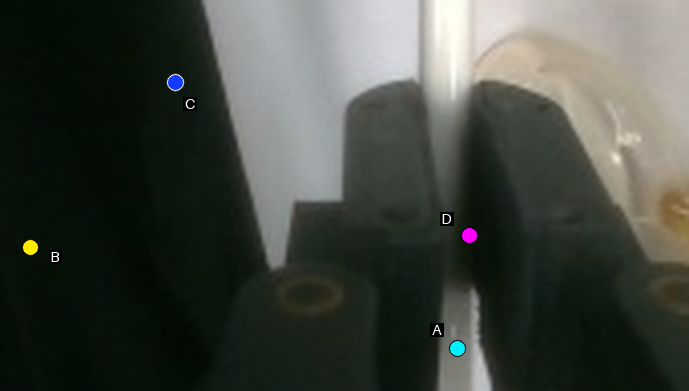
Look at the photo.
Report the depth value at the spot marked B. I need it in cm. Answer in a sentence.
I'd estimate 23 centimeters.
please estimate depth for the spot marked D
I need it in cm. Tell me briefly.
Close to 9 centimeters.
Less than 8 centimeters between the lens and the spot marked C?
no
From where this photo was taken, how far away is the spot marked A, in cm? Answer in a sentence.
It's about 9 centimeters away.
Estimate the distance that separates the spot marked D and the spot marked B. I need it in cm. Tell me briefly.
About 16 centimeters.
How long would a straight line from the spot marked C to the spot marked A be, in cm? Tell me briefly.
11 centimeters
